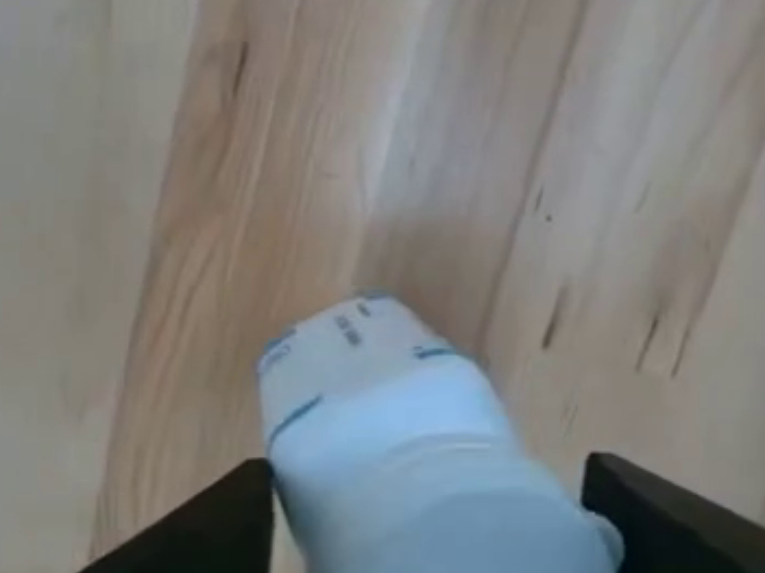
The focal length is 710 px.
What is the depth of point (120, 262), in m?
0.148
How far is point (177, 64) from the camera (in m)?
0.140
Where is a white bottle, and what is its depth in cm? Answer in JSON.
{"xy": [460, 552], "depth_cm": 8.5}
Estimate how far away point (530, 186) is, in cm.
15.9
